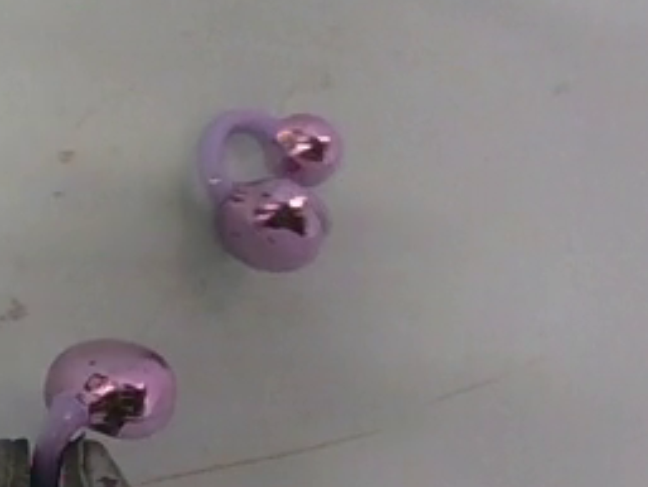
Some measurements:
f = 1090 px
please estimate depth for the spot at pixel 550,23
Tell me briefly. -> Depth: 27.7 centimeters.
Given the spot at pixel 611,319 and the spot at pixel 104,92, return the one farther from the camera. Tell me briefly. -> The spot at pixel 611,319, by depth.
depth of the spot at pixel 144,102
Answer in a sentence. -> It's roughly 17.4 centimeters from the lens.
